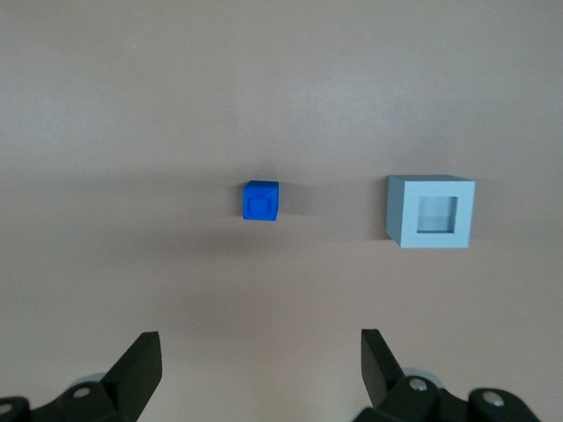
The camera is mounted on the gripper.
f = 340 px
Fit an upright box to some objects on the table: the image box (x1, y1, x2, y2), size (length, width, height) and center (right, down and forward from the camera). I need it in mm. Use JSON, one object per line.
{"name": "blue cube", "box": [243, 180, 279, 221], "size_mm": [48, 46, 77], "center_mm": [-27, -18, 488]}
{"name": "light blue box", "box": [386, 175, 475, 248], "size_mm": [97, 94, 80], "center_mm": [202, -5, 478]}

